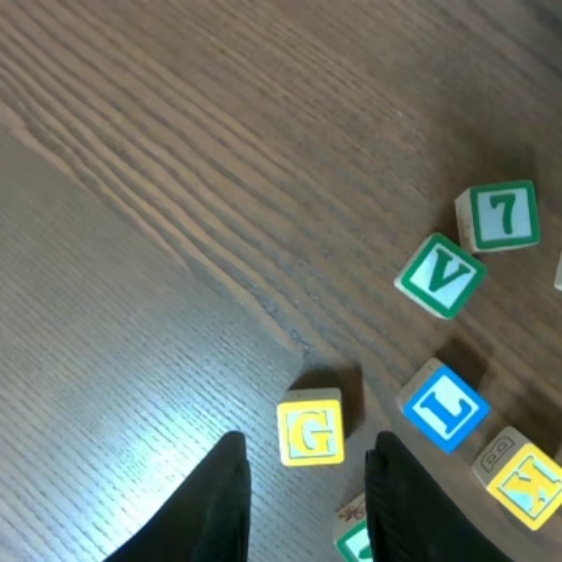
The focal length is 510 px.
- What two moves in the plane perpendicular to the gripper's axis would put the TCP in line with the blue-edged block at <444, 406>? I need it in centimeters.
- Right by 6.6 cm, then down by 8.3 cm.
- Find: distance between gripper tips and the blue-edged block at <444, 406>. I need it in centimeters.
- ~15.6 cm.
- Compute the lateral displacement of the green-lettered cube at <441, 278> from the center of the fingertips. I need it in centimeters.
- Right by 6.5 cm.
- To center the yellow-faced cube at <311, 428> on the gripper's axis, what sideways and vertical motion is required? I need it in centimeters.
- Right by 0.4 cm, then down by 9.5 cm.
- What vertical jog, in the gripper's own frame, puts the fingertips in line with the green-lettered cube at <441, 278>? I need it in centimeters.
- Down by 3.0 cm.
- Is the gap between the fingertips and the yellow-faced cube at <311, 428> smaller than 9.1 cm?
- No.
